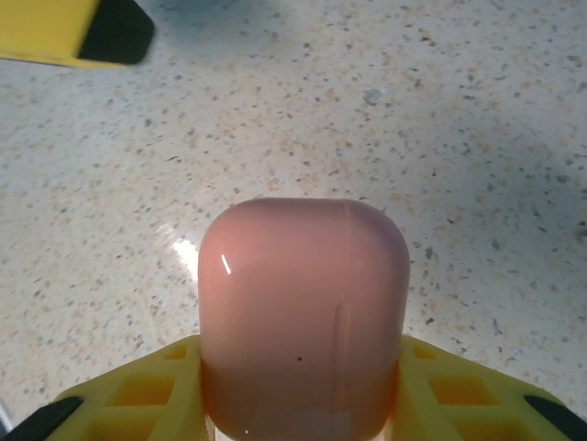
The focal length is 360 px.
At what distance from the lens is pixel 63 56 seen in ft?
0.379

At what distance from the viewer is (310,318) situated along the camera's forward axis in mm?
68

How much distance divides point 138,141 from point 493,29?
0.176m

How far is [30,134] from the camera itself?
213 millimetres

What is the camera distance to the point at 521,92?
14.4cm

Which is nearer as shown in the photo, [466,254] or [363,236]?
[363,236]

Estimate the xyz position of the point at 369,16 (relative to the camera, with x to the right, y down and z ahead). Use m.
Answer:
(0.033, -0.092, 0.159)

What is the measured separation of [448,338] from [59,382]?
0.218 metres

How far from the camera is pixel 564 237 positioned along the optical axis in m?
0.141

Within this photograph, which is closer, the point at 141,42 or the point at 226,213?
the point at 226,213

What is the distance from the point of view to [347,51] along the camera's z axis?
0.162m

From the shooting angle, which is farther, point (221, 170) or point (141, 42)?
point (221, 170)

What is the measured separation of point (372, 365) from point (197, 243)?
0.131m

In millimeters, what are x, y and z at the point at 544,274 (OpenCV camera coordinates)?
(100, 20, 143)

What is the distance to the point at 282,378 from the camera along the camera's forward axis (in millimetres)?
72

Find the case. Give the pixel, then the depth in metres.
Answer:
[303,294], 0.067 metres

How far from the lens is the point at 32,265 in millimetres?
214
